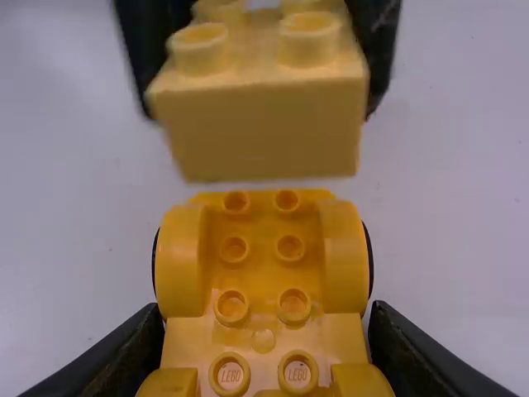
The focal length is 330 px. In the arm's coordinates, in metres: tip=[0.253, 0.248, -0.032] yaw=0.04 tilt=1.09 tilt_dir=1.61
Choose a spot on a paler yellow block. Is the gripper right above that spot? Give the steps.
Paler yellow block: pixel (258, 95)
Where the gripper would land: (267, 321)
Gap right in the image ≈ -0.001 m
Gap up in the image ≈ 0.012 m
Image right, in the arm's axes = (cos(yaw), sin(yaw)) = (cos(0.04), sin(0.04)) = (0.999, 0.040)
Image up, in the arm's axes = (-sin(yaw), cos(yaw)) = (-0.040, 0.999)
Move = gap right × image right + gap up × image up = -0.001 × (0.999, 0.040) + 0.012 × (-0.040, 0.999) = (-0.001, 0.012) m
Goal = tip + move = (0.253, 0.248) + (-0.001, 0.012) = (0.252, 0.260) m
Distance to move = √((-0.001)² + 0.012²) = 0.012 m
Lined up (within 0.02 m)? 0.012 < 0.02, so yes
